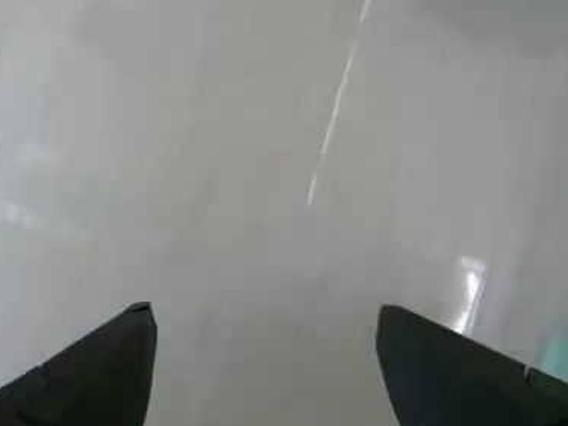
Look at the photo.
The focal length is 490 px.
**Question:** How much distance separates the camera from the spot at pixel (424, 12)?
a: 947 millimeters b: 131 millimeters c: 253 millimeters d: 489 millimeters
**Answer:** c

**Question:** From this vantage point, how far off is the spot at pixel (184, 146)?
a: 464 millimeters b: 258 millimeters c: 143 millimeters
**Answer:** b

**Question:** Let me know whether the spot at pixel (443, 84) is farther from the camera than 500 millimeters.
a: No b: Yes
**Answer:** a

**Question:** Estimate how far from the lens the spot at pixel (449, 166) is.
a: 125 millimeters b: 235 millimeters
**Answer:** b

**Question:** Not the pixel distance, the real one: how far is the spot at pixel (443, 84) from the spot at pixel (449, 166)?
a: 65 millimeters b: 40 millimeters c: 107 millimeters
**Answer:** b

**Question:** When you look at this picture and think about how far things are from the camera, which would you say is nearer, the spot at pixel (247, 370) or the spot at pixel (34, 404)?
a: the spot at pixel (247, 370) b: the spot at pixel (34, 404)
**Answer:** b

